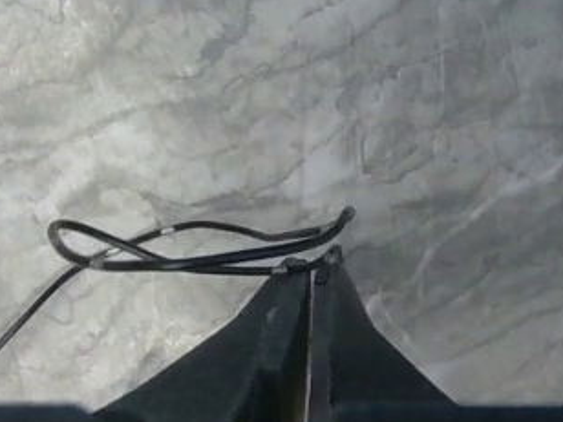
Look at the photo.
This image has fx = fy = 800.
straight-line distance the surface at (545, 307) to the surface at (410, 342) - 3.0 centimeters
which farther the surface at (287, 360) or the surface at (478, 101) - the surface at (478, 101)
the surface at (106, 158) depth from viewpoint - 16.0 centimeters
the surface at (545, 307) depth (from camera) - 16.8 centimeters
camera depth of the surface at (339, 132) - 15.8 centimeters
